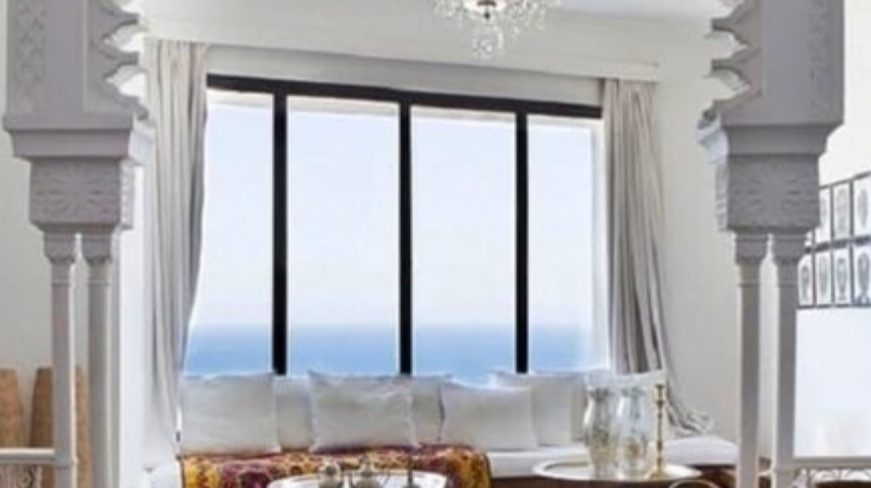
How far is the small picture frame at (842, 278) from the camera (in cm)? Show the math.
Edge pixels: (838, 240), (841, 308)
Actual span: about 41.3 cm
Apparent span = sqrt((841 - 838)^2 + (308 - 240)^2) = 68 px
Focal length: about 1320 px
Distance from the camera = focal length * actual span / apparent span = 1320 * 41.3 / 68 = 801.7 cm
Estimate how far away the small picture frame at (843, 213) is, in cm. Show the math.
Edge pixels: (843, 181), (841, 238)
Actual span: about 35.1 cm
Apparent span = sqrt((843 - 841)^2 + (238 - 181)^2) = 57 px
Distance from the camera = focal length * actual span / apparent span = 1320 * 35.1 / 57 = 812.8 cm
